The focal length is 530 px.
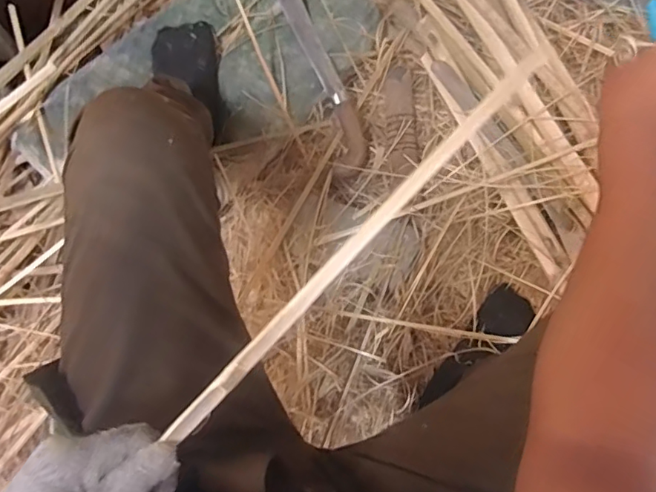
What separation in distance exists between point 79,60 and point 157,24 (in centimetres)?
15.1

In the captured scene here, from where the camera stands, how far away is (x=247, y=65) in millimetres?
892

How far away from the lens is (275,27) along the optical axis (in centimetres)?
92.4

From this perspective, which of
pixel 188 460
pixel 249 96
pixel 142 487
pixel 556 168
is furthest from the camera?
pixel 249 96

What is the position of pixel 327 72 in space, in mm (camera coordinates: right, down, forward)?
(0, -293, 895)

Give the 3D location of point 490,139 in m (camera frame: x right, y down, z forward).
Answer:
(0.253, -0.165, 0.810)

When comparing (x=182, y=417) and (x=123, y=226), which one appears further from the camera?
(x=123, y=226)

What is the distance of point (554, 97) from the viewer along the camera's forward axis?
0.786 m

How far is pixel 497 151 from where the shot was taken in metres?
0.804

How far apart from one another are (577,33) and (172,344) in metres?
0.802

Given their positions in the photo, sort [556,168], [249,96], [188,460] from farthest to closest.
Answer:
[249,96] > [556,168] > [188,460]

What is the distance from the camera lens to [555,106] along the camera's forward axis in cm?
78.6

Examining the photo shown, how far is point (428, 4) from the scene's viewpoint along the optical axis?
953mm

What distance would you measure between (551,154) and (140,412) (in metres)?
0.631

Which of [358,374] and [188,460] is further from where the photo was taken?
[358,374]

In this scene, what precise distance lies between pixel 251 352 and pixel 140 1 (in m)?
0.873

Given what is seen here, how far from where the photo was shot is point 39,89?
0.869 m

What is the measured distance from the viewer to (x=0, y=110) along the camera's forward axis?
0.884 metres

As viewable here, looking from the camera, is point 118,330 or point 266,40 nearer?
point 118,330

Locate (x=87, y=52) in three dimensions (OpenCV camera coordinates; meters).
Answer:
(-0.429, -0.346, 0.969)

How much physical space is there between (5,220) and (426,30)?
0.771m

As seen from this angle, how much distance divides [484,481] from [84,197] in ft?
1.261

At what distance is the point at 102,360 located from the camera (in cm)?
43.2
